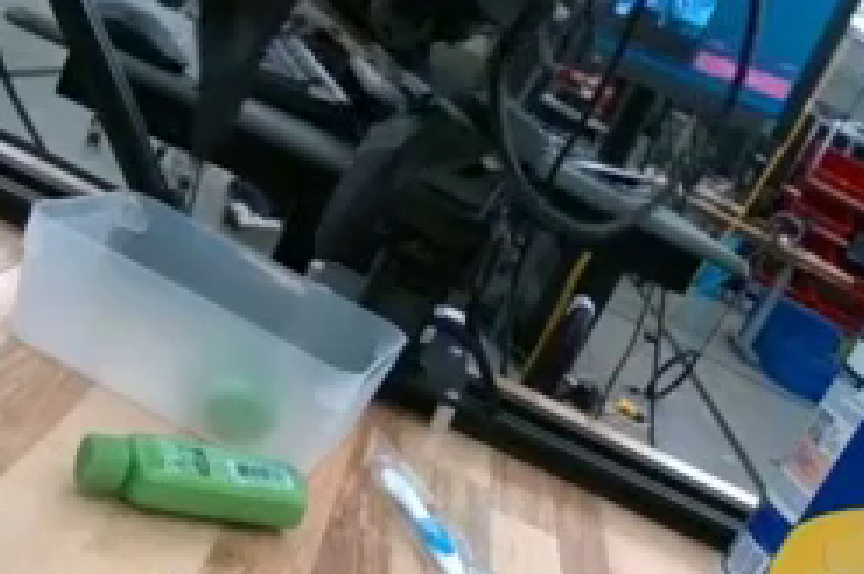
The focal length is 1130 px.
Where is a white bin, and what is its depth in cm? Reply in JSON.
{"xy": [159, 306], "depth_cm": 54.2}
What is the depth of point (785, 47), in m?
1.019
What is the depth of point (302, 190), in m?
1.118
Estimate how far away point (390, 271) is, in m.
0.734
